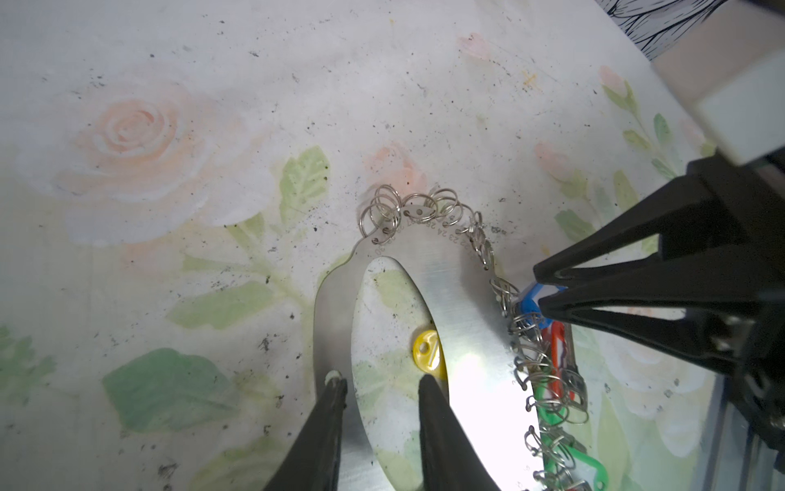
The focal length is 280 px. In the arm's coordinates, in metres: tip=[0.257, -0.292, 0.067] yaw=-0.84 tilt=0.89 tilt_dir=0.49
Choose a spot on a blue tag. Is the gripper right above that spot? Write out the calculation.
Blue tag: pixel (526, 300)
Spot straight below the gripper: (349, 382)
Gap right in the image ≈ 0.119 m
Gap up in the image ≈ 0.044 m
Image right, in the arm's axes = (cos(yaw), sin(yaw)) = (cos(-0.84), sin(-0.84)) = (0.667, -0.745)
Image up, in the arm's axes = (-sin(yaw), cos(yaw)) = (0.745, 0.667)
Move = gap right × image right + gap up × image up = 0.119 × (0.667, -0.745) + 0.044 × (0.745, 0.667) = (0.112, -0.059) m
New position = tip + move = (0.257, -0.292) + (0.112, -0.059) = (0.369, -0.351) m
Length of the move = √(0.112² + (-0.059)²) = 0.127 m
Lined up (within 0.02 m)? 0.127 ≥ 0.02, so no
